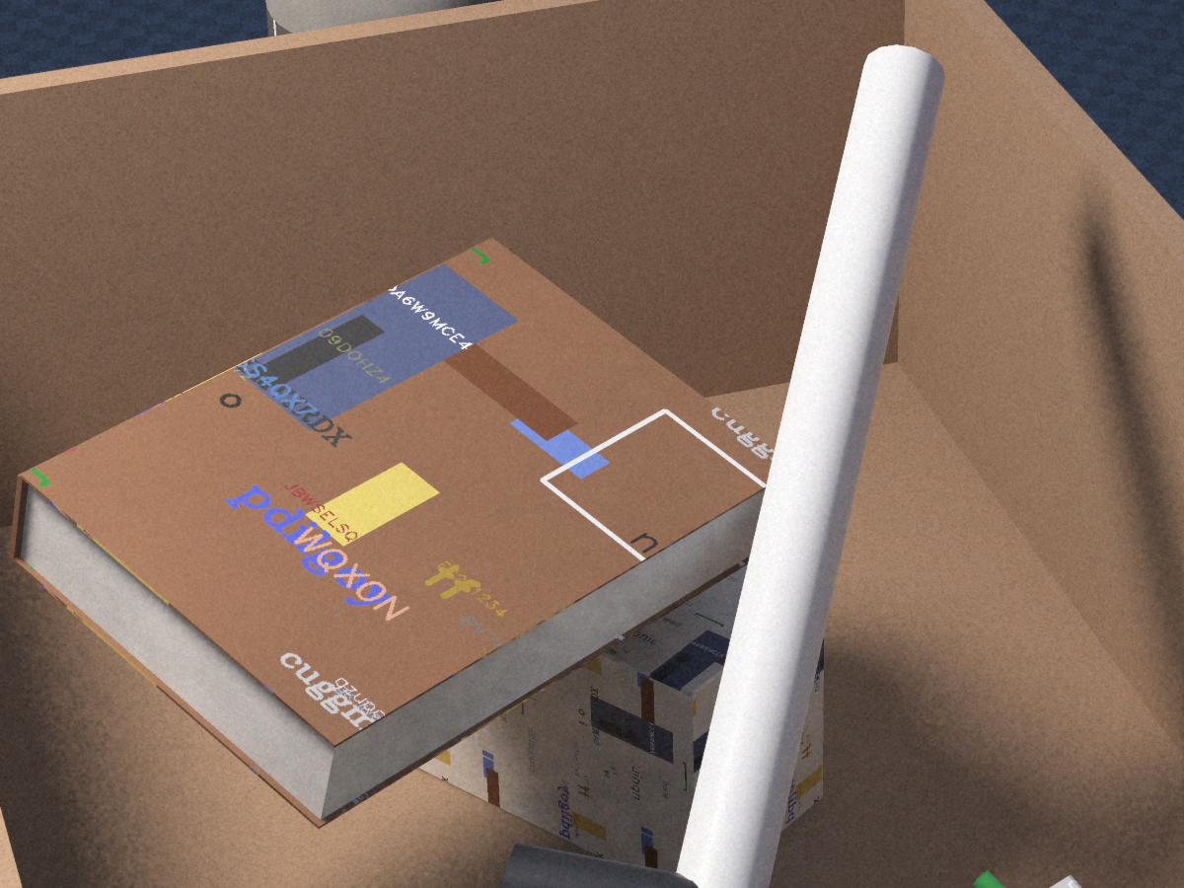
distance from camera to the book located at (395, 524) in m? It's about 1.02m away.
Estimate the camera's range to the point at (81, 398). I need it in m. Maybe 1.29m.
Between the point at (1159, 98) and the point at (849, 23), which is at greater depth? The point at (1159, 98), I'd say.
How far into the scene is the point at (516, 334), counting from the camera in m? 1.09m or so.
